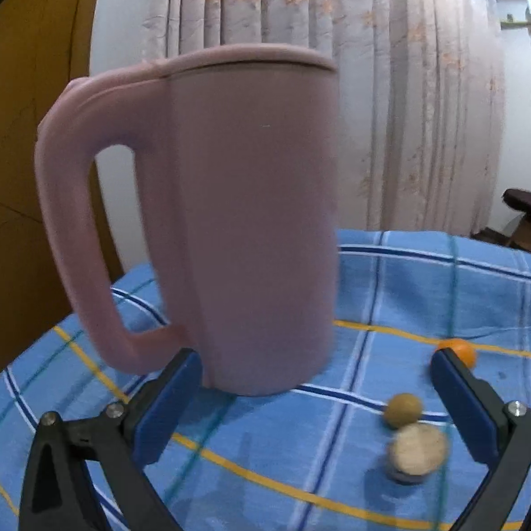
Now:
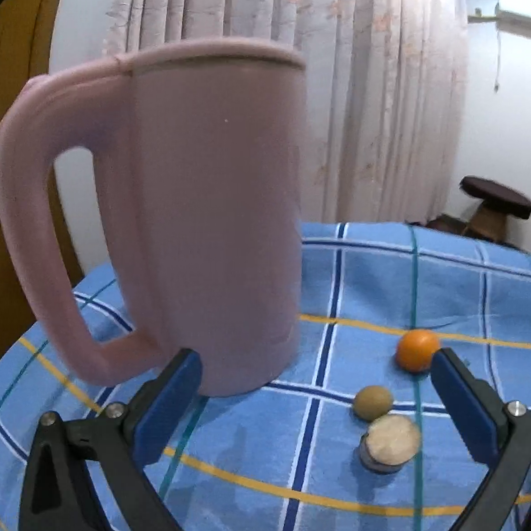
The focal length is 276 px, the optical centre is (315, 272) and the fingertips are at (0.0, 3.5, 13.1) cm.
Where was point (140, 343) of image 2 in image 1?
[172, 337]
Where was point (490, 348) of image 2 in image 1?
[526, 361]
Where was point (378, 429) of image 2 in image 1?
[403, 437]
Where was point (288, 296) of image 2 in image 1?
[322, 301]
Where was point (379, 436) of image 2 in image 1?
[403, 445]
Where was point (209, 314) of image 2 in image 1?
[242, 313]
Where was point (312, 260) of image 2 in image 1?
[351, 267]
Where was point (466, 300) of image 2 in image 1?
[504, 311]
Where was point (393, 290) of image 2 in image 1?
[431, 298]
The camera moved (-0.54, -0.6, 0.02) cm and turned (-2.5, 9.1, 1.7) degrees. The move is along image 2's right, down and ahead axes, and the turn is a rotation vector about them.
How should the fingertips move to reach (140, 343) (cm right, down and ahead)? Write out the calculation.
Match in image 1: (172, 337)
Lens distortion: too large to triangulate
Depth by eye ≈ 13.8 cm
Right of the camera ≈ -10.5 cm
Down from the camera ≈ 4.3 cm
Offset = (right, down, depth) − fingertips = (-10.5, 4.3, 13.8) − (0.0, 3.5, 13.1) = (-10.5, 0.8, 0.7) cm
Would closing now pinch that exact spot? no
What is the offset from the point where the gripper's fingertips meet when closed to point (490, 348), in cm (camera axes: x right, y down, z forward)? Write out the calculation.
Match in image 1: (526, 361)
Lens distortion: too large to triangulate
Depth by eye ≈ 21.9 cm
Right of the camera ≈ 16.8 cm
Down from the camera ≈ 7.3 cm
Offset = (right, down, depth) − fingertips = (16.8, 7.3, 21.9) − (0.0, 3.5, 13.1) = (16.8, 3.8, 8.8) cm
Would closing now pinch that exact spot? no
